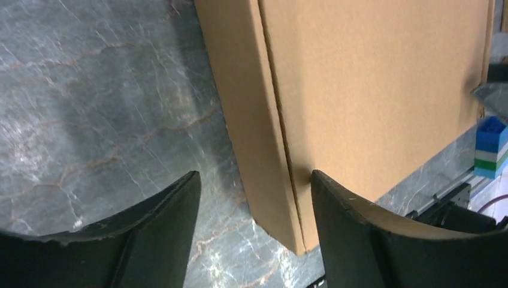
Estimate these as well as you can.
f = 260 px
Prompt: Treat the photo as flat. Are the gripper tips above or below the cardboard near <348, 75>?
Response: below

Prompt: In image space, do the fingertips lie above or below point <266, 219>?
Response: above

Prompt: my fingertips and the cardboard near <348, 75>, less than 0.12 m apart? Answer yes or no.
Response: yes

